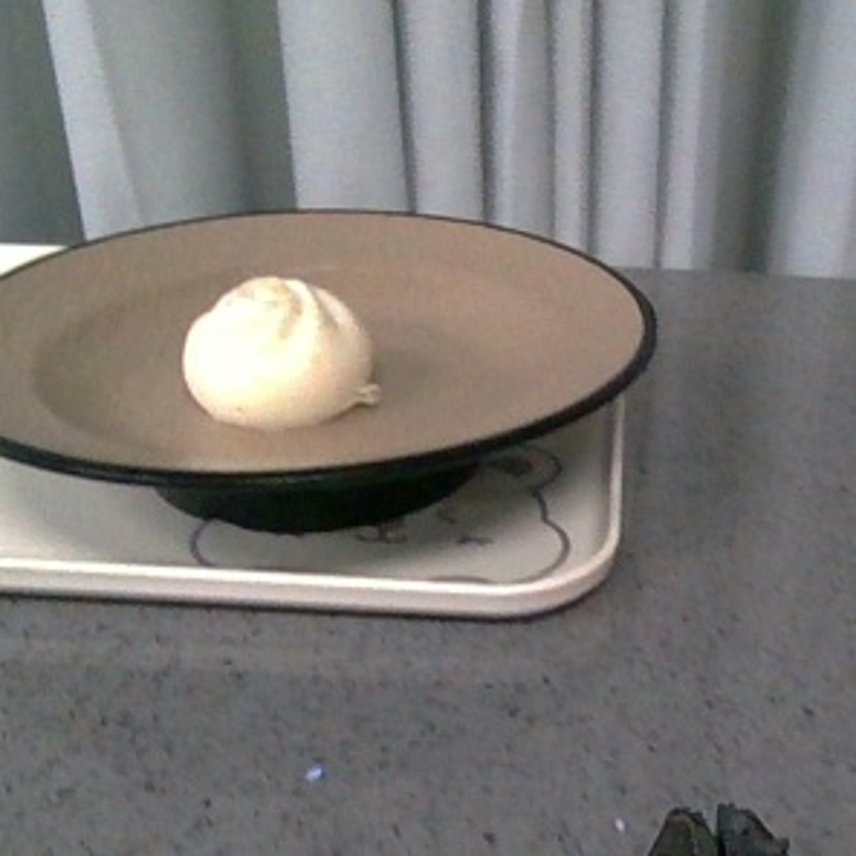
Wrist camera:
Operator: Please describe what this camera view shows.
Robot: A pale, round bun sits on a brown plate with a dark rim, which rests on a white tray with a line drawing on it. The tray is on a speckled grey surface, with pale grey curtains behind. Dark gripper tips show at the bottom edge.
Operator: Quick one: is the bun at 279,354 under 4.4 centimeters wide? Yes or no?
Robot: no
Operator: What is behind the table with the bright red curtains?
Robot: The curtains behind the table are pale grey, not bright red.
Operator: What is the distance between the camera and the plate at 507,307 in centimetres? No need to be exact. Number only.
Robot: 42
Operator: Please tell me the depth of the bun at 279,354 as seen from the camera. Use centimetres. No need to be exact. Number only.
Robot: 34
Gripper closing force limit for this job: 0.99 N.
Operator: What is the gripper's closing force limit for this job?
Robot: The closing force limit is 0.99 N.
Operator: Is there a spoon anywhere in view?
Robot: No, there is no spoon in view.
